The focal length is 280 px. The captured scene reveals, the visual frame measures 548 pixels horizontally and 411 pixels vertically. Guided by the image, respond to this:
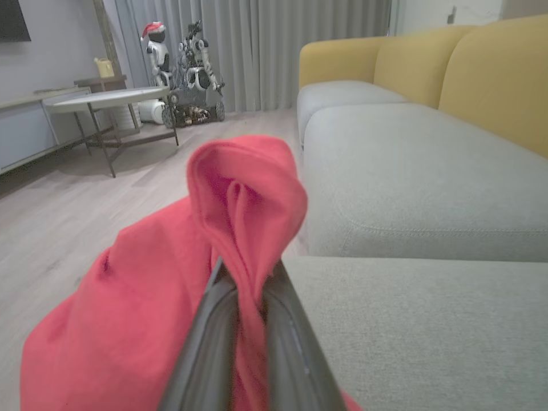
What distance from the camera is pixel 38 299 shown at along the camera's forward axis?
2.567ft

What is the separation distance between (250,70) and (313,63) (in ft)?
3.506

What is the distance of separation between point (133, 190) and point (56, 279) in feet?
2.330

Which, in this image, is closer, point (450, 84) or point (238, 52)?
point (450, 84)

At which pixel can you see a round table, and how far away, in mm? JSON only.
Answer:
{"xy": [110, 99], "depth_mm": 1536}

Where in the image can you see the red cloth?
(236,206)

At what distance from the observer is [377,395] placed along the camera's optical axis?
0.203 metres

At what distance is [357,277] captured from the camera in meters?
0.328

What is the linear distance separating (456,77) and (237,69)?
8.748ft

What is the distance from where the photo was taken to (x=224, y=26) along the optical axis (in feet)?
10.328

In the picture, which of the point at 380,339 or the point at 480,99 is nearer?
the point at 380,339

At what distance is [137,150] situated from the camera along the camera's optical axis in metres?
2.203

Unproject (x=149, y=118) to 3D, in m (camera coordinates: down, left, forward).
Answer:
(-0.997, 1.420, 3.099)

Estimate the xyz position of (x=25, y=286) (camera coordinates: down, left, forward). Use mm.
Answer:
(273, 835, 833)

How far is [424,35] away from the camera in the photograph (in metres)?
1.573

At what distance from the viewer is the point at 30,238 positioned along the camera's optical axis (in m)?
1.093

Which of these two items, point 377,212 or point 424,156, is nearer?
point 377,212

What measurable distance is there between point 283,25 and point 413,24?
4.441 ft

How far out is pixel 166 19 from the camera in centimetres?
313.7
